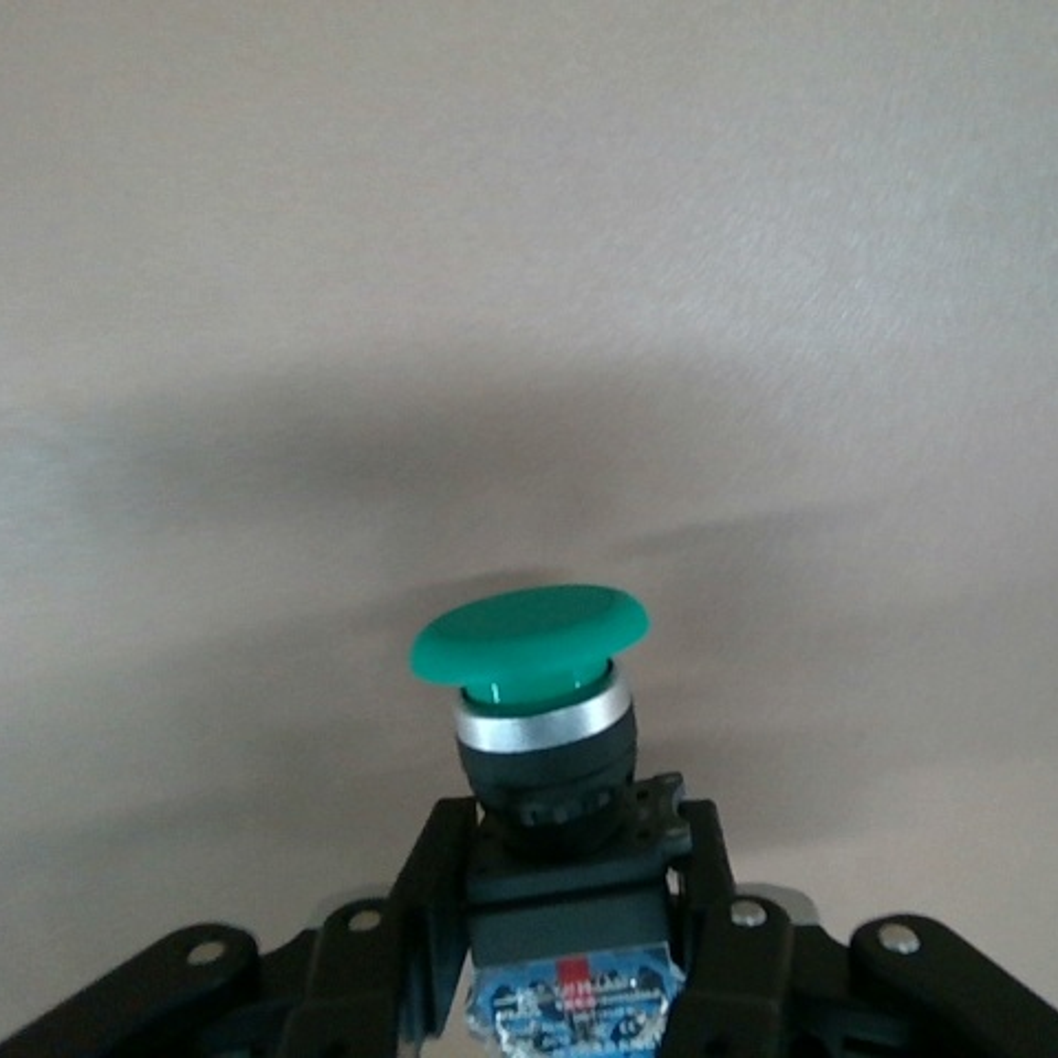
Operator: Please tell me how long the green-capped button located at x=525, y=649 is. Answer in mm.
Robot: approx. 38 millimetres
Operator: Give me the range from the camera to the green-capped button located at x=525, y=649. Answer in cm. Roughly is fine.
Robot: approx. 13 centimetres
